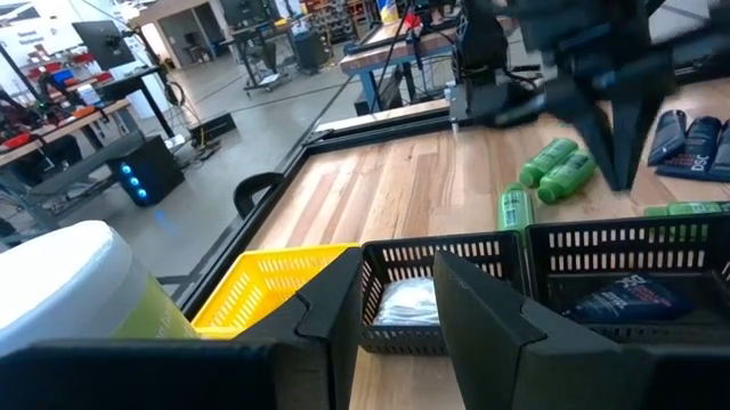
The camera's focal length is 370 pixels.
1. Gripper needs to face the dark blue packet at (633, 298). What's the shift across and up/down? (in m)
0.197 to the right, then 0.108 down
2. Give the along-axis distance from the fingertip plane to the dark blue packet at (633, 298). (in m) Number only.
0.148
